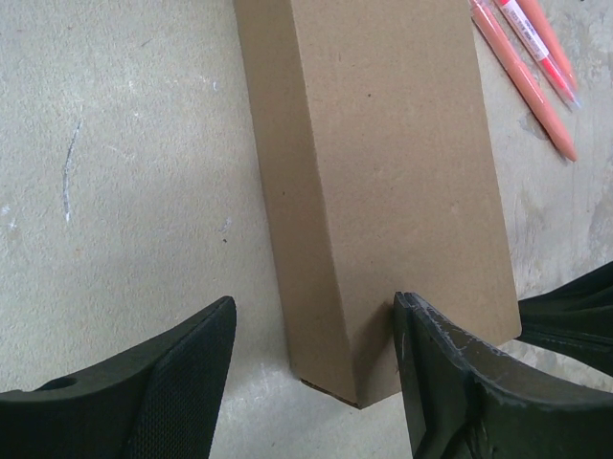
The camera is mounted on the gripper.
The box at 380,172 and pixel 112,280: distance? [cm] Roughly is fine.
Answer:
It comes to 11 centimeters.
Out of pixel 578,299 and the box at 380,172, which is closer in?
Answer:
I'd say the box at 380,172.
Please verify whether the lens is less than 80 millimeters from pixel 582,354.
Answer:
No.
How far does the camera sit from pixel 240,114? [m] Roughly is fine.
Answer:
Approximately 0.18 meters.
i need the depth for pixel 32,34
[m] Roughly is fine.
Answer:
Maybe 0.15 meters.
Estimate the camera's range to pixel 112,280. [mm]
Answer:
It's about 155 millimeters away.
